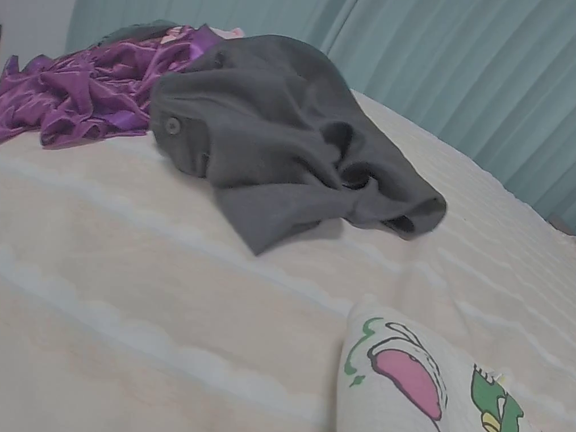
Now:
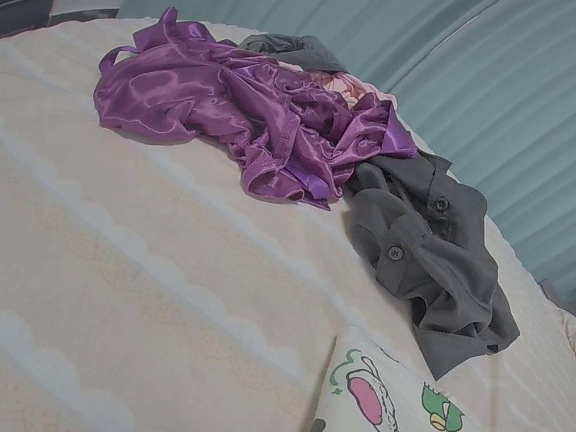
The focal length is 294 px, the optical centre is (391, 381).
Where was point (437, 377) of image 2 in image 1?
[254, 249]
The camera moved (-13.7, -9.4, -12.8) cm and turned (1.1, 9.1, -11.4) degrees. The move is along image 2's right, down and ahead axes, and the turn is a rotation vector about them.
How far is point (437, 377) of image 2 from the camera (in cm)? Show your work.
Match in image 1: (254, 249)
Lens distortion: too large to triangulate
Depth by eye ≈ 28.2 cm
